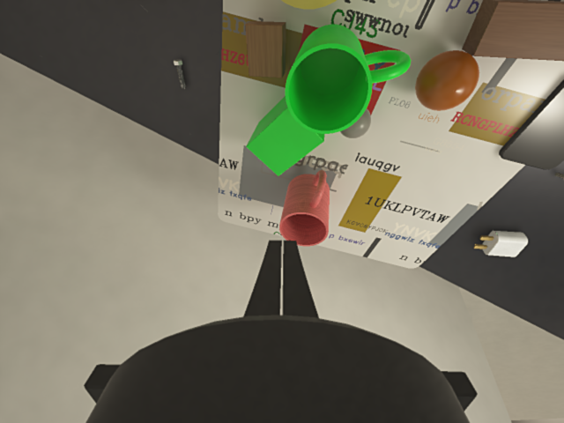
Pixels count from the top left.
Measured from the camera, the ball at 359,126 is 29.4 centimetres away.
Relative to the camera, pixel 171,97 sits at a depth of 34.7 centimetres.
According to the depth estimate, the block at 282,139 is 28.5 centimetres from the camera.
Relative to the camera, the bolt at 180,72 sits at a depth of 31.6 centimetres.
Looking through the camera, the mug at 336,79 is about 29.6 centimetres away.
